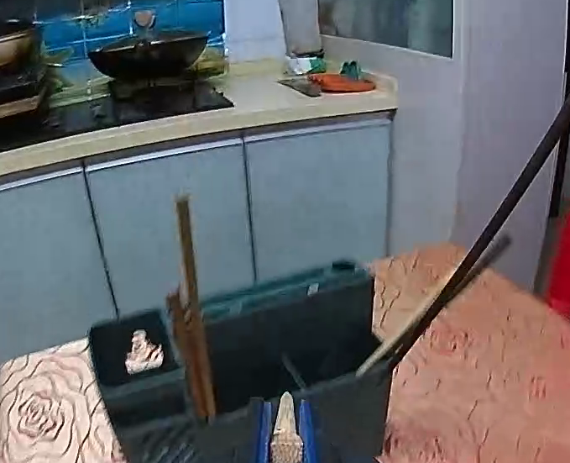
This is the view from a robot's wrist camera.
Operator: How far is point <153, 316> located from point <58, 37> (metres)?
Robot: approximately 1.39 meters
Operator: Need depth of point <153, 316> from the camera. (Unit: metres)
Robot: approximately 0.36 meters
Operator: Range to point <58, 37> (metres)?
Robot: approximately 1.41 meters
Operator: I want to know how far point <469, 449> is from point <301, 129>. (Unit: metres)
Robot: approximately 0.91 meters
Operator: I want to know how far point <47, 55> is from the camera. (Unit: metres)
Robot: approximately 1.42 meters
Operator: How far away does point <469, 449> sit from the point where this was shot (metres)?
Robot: approximately 0.42 meters
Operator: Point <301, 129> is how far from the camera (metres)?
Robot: approximately 1.21 meters
